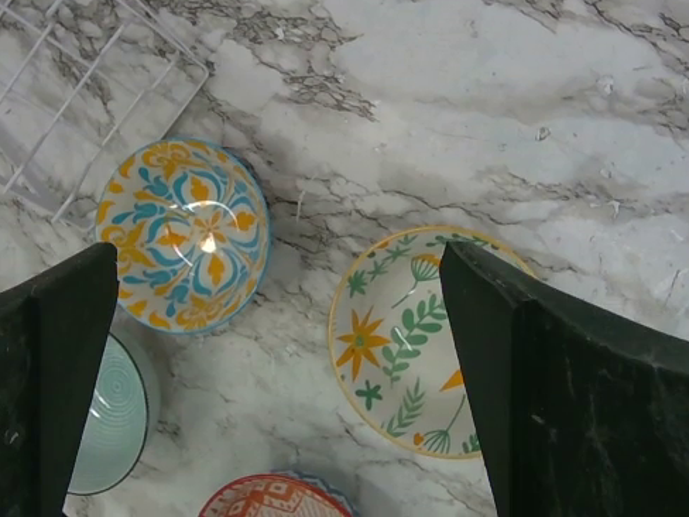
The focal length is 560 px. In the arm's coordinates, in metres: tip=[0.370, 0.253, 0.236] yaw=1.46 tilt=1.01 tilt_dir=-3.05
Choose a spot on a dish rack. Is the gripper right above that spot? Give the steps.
Dish rack: pixel (2, 48)
Spot straight below the gripper: (384, 240)
Error right in the image: about -0.321 m
Error up in the image: about 0.160 m
Image right, in the arm's axes = (cos(yaw), sin(yaw)) = (cos(1.46), sin(1.46)) = (0.111, 0.994)
Image up, in the arm's axes = (-sin(yaw), cos(yaw)) = (-0.994, 0.111)
Move = error right * image right + error up * image up = -0.321 * (0.111, 0.994) + 0.160 * (-0.994, 0.111) = (-0.195, -0.301) m
Target = tip + move = (0.370, 0.253) + (-0.195, -0.301) = (0.175, -0.048) m
Length of the move = sqrt((-0.195)^2 + (-0.301)^2) = 0.359 m
Lined up (within 0.02 m)? 0.359 >= 0.02, so no
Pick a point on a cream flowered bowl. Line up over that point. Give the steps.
Cream flowered bowl: pixel (394, 359)
Spot straight below the gripper: (384, 240)
Error right in the image: about 0.000 m
Error up in the image: about -0.072 m
Image right, in the arm's axes = (cos(yaw), sin(yaw)) = (cos(1.46), sin(1.46)) = (0.111, 0.994)
Image up, in the arm's axes = (-sin(yaw), cos(yaw)) = (-0.994, 0.111)
Move = error right * image right + error up * image up = 0.000 * (0.111, 0.994) + (-0.072) * (-0.994, 0.111) = (0.072, -0.008) m
Target = tip + move = (0.370, 0.253) + (0.072, -0.008) = (0.442, 0.245) m
Length of the move = sqrt(0.072^2 + (-0.008)^2) = 0.072 m
Already lined up (within 0.02 m)? 0.072 >= 0.02, so no
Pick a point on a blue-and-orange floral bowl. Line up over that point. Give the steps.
Blue-and-orange floral bowl: pixel (181, 208)
Spot straight below the gripper: (384, 240)
Error right in the image: about -0.147 m
Error up in the image: about 0.023 m
Image right, in the arm's axes = (cos(yaw), sin(yaw)) = (cos(1.46), sin(1.46)) = (0.111, 0.994)
Image up, in the arm's axes = (-sin(yaw), cos(yaw)) = (-0.994, 0.111)
Move = error right * image right + error up * image up = -0.147 * (0.111, 0.994) + 0.023 * (-0.994, 0.111) = (-0.039, -0.144) m
Target = tip + move = (0.370, 0.253) + (-0.039, -0.144) = (0.331, 0.109) m
Length of the move = sqrt((-0.039)^2 + (-0.144)^2) = 0.149 m
Already lined up (within 0.02 m)? 0.149 >= 0.02, so no
